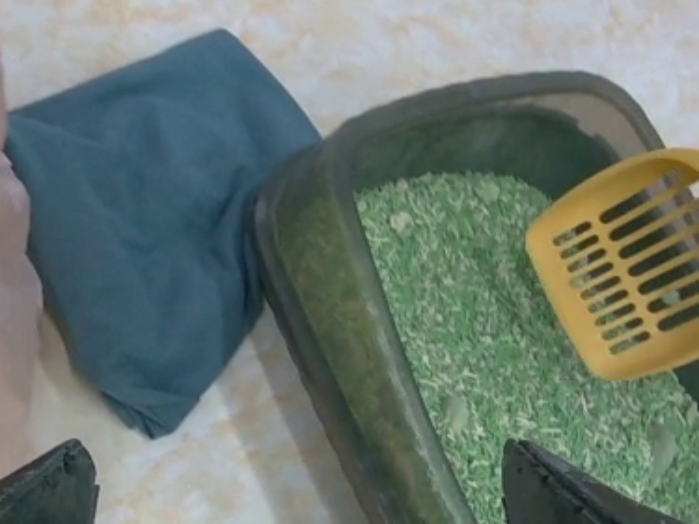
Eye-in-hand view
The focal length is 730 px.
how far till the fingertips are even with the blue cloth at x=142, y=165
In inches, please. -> Approx. 10.3 in.
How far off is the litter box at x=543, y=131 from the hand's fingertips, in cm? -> Around 36.7 cm to the litter box at x=543, y=131.
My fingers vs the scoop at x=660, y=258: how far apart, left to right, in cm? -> Maybe 18.6 cm to the right.
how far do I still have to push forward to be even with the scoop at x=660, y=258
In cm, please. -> Looks like 20.3 cm.
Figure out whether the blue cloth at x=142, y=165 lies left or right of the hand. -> The blue cloth at x=142, y=165? left.
